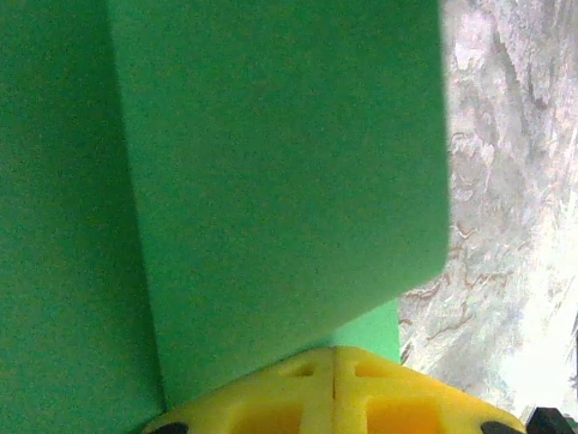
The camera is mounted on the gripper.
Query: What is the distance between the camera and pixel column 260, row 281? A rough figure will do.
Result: 69 mm
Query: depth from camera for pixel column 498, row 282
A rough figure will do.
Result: 199 mm
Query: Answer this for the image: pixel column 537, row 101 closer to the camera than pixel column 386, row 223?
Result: No
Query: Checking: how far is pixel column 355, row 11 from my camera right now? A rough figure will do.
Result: 72 mm
